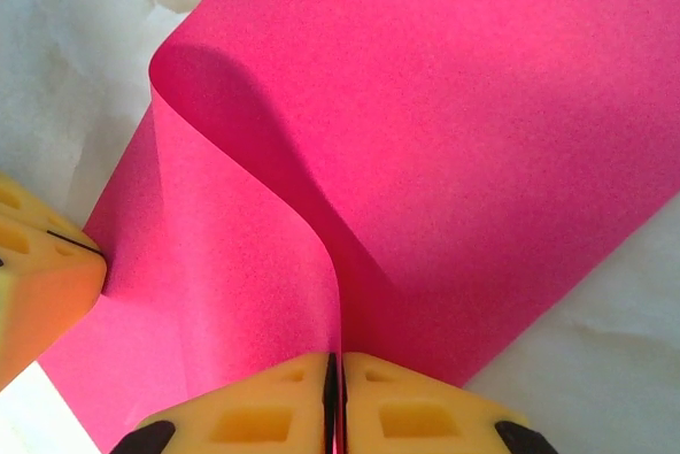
how much left or right till im lined up with the sheet at (462, 129)
right by 22 millimeters
how far do I still have to push forward to be even with the sheet at (462, 129)
9 millimeters
Which way, up or down in the wrist camera picture, should the jaws move so they point straight at the sheet at (462, 129)?
up
